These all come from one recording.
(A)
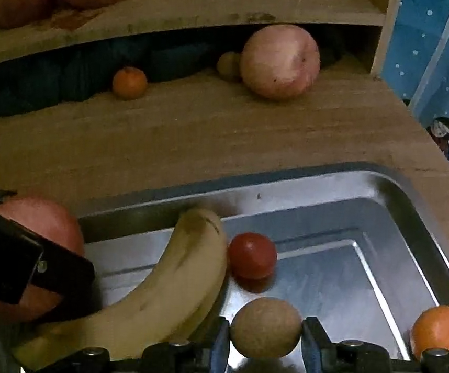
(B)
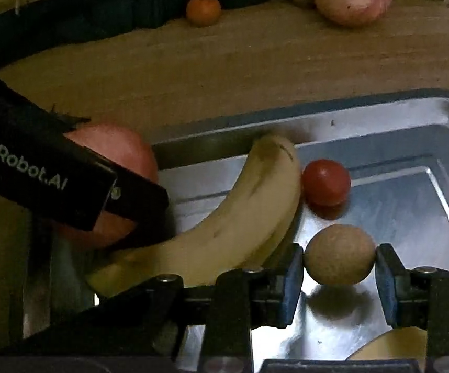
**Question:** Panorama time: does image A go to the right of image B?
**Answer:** yes

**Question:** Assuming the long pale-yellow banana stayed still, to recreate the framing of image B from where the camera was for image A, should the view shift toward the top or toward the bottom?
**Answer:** toward the bottom

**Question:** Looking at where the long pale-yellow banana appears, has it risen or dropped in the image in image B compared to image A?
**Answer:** risen

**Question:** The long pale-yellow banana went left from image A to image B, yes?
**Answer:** no

